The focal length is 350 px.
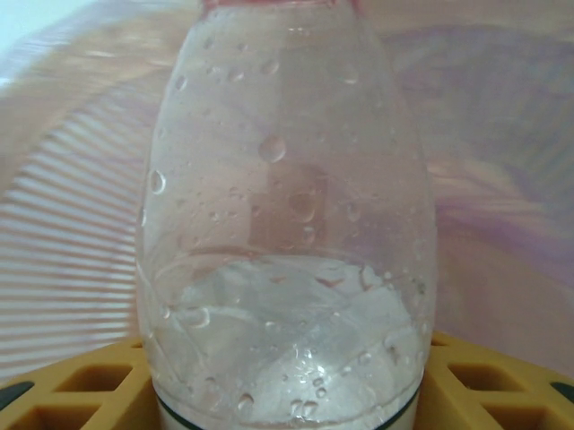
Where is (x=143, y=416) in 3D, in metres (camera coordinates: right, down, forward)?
(-0.026, 0.036, 0.062)

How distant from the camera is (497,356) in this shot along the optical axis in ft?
0.236

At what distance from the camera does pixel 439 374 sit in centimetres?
6.6

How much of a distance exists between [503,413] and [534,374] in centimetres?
1.2

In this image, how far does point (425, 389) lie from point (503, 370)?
0.016 meters

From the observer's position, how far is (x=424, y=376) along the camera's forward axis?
0.067 m

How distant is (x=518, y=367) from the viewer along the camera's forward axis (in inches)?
2.68

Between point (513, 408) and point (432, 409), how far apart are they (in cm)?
1.3

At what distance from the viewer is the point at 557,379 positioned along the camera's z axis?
6.4cm

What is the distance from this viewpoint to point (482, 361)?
71 mm

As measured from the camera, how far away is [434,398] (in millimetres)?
64

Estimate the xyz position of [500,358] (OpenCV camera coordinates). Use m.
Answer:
(0.043, 0.030, 0.072)

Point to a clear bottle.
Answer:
(287, 223)

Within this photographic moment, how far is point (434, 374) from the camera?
0.218 feet
